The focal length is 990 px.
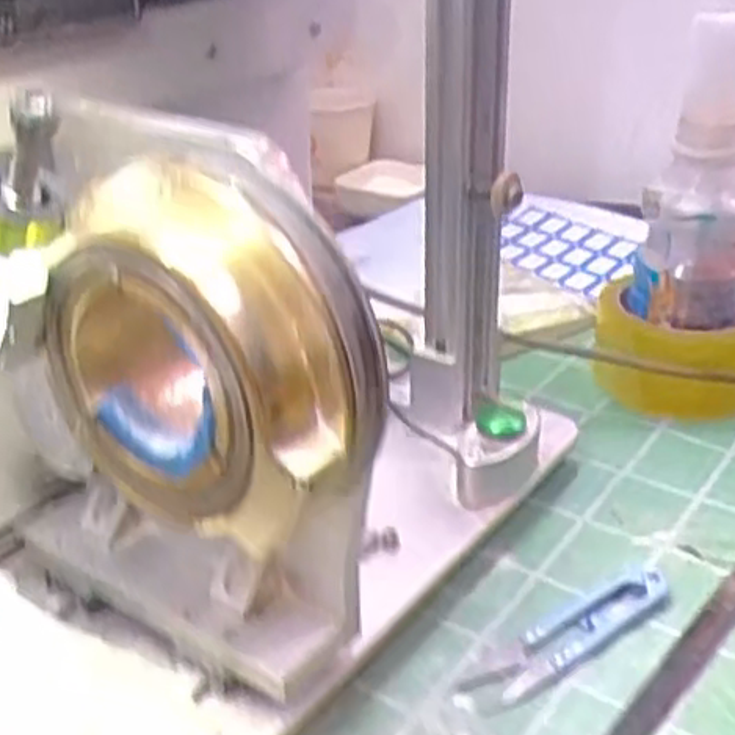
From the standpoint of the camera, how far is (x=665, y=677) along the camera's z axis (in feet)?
1.242

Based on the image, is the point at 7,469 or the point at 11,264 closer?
the point at 11,264

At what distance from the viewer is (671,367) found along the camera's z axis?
533mm

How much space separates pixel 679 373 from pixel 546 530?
0.130 meters

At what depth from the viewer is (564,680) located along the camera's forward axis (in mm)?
383

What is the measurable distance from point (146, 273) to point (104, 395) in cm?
6.0

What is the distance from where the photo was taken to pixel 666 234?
534 mm

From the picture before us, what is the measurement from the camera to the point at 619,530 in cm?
46.5

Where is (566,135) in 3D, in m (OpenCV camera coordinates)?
(0.213, -0.248, 1.065)

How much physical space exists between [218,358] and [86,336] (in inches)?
2.51

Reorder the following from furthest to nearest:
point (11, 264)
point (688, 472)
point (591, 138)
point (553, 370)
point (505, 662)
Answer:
1. point (591, 138)
2. point (553, 370)
3. point (688, 472)
4. point (505, 662)
5. point (11, 264)

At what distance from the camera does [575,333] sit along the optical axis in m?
0.635

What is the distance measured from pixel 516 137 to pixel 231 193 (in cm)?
84.0

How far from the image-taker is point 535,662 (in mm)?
389

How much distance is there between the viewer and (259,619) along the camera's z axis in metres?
0.357

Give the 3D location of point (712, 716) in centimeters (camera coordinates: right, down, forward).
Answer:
(12.6, 12.8, 36.5)

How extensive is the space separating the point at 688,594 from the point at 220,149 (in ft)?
0.912

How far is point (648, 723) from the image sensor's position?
0.361 metres

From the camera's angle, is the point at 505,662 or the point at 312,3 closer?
the point at 505,662

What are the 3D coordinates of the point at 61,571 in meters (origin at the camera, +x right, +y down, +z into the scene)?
(-0.122, 0.081, 0.395)

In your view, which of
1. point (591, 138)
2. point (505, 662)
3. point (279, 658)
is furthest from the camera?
point (591, 138)

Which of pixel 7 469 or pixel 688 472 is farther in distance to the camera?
pixel 688 472
